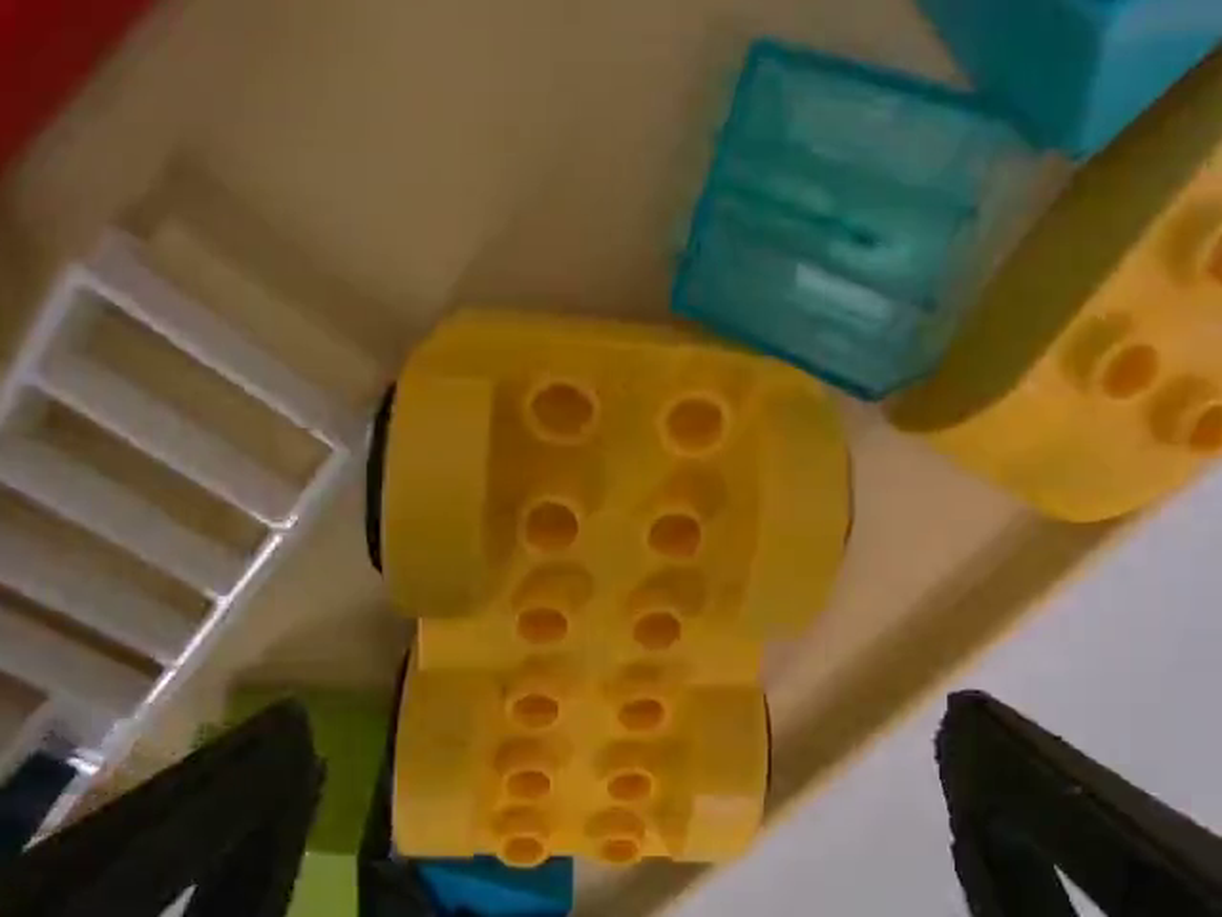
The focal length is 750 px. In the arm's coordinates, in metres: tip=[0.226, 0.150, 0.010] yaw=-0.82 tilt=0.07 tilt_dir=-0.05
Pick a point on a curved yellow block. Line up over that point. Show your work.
Curved yellow block: at (1127, 363)
Spot straight below the gripper: (625, 656)
Gap right in the picture ~ 0.065 m
Gap up in the picture ~ 0.043 m
Picture right, in the arm's axes = (cos(yaw), sin(yaw)) = (cos(-0.82), sin(-0.82)) = (0.682, -0.731)
Picture up, in the arm's axes = (-sin(yaw), cos(yaw)) = (0.731, 0.682)
Move = gap right * picture right + gap up * picture up = 0.065 * (0.682, -0.731) + 0.043 * (0.731, 0.682) = (0.076, -0.018) m
Goal = tip + move = (0.226, 0.150) + (0.076, -0.018) = (0.302, 0.132) m
Distance to move = sqrt(0.076**2 + (-0.018)**2) = 0.078 m
Lined up before the move (within 0.02 m)? 0.078 >= 0.02, so no
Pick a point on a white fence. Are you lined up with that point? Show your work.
White fence: at (165, 432)
Spot straight below the gripper: (625, 656)
Gap right in the picture ~ -0.063 m
Gap up in the picture ~ 0.034 m
Picture right, in the arm's axes = (cos(yaw), sin(yaw)) = (cos(-0.82), sin(-0.82)) = (0.682, -0.731)
Picture up, in the arm's axes = (-sin(yaw), cos(yaw)) = (0.731, 0.682)
Move = gap right * picture right + gap up * picture up = -0.063 * (0.682, -0.731) + 0.034 * (0.731, 0.682) = (-0.018, 0.069) m
Goal = tip + move = (0.226, 0.150) + (-0.018, 0.069) = (0.208, 0.219) m
Distance to move = sqrt((-0.018)**2 + 0.069**2) = 0.071 m
Lined up (within 0.02 m)? 0.071 >= 0.02, so no
